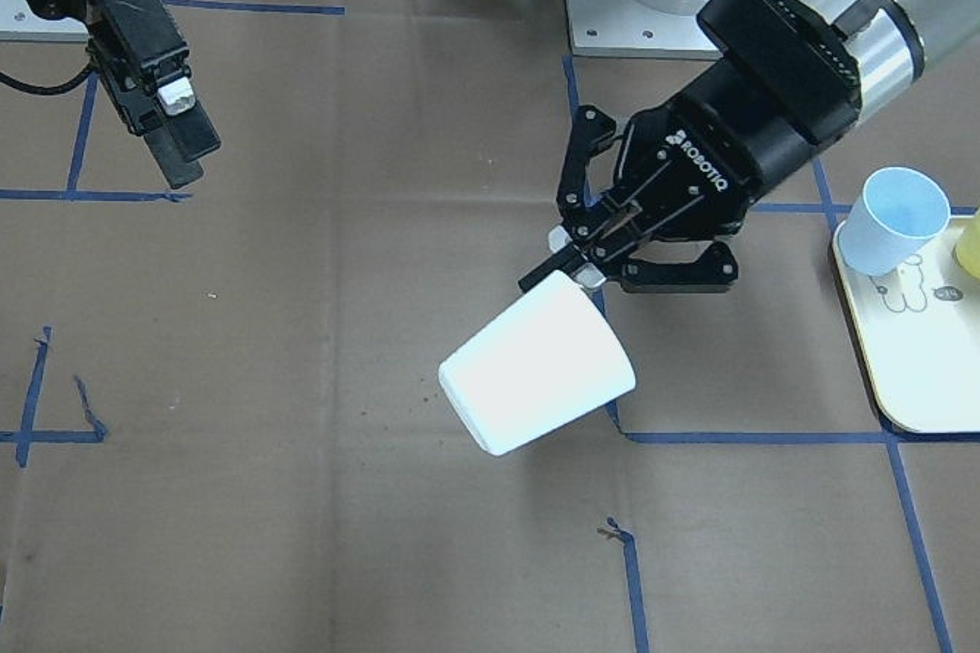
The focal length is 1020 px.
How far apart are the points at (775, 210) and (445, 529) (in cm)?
45.4
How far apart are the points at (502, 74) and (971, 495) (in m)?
0.580
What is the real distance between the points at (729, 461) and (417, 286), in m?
0.308
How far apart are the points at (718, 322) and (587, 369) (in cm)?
44.5
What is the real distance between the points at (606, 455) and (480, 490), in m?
0.112
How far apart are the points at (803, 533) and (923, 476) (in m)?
0.126
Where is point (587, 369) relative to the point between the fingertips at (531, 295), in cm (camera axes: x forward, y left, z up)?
-2.9, -2.5, -3.7
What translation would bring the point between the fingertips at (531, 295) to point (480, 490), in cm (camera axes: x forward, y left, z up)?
28.1, 0.9, -16.3
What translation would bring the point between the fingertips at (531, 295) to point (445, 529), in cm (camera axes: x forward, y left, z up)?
26.5, 3.9, -19.0
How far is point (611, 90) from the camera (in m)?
1.052
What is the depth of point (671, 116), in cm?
54.8
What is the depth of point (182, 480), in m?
0.829
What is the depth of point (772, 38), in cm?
46.9
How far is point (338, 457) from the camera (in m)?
0.844
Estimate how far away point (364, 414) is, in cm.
86.3
